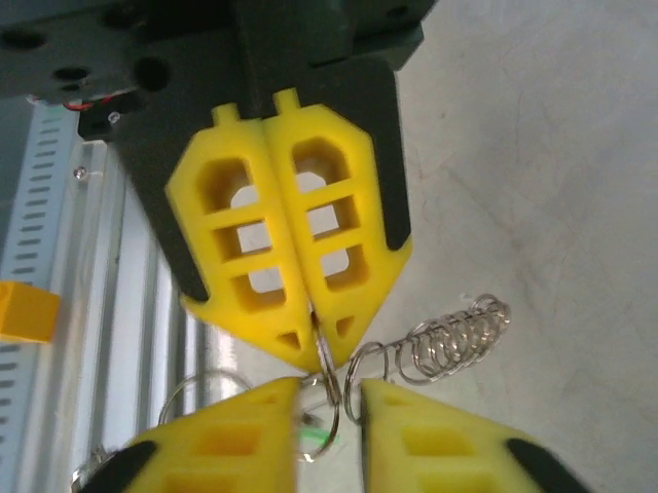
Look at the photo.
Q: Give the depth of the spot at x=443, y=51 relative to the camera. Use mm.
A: Around 317 mm.
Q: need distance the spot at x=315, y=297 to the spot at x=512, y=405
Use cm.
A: About 18.9 cm apart.
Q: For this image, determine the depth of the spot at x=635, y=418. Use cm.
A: The spot at x=635, y=418 sits about 21.6 cm away.
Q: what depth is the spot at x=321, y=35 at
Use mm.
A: Somewhere near 70 mm.
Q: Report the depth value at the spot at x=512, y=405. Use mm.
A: Close to 224 mm.
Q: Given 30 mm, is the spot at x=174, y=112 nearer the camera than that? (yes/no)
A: No.
